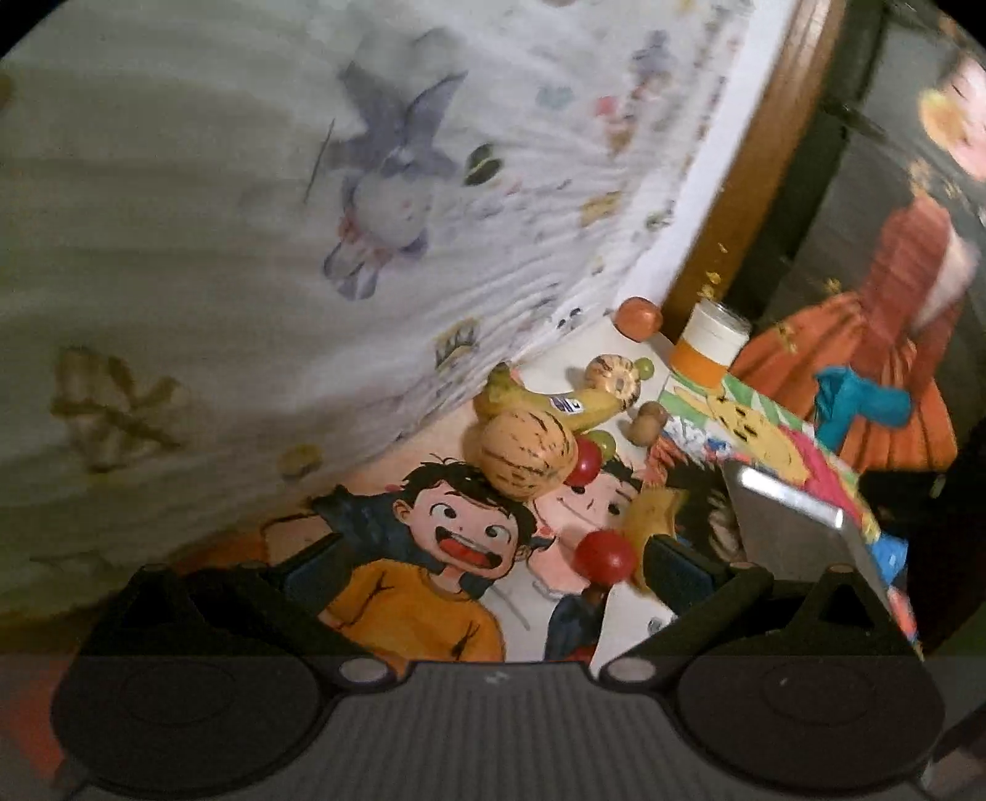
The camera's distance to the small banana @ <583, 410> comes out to 32.5 centimetres.
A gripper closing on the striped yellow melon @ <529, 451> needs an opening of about 5.2 centimetres.
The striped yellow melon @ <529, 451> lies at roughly 23.6 centimetres from the camera.
